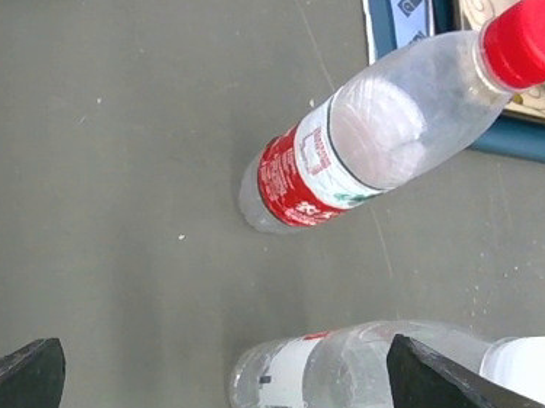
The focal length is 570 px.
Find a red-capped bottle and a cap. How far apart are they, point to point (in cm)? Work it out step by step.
Red-capped bottle: pixel (423, 103), depth: about 24.7 cm
Cap: pixel (529, 42), depth: about 20.7 cm
Gap in the image plane: about 2.8 cm
Depth gap = 24.7 - 20.7 = 4.0 cm
Distance = sqrt(gap in the image plane^2 + depth gap^2) = sqrt(2.8^2 + 4.0^2) = 4.9 cm
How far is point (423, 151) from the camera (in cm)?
26.1
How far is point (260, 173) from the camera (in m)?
0.363
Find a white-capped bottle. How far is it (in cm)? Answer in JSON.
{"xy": [314, 388], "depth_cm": 27.5}
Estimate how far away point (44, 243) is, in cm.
35.1
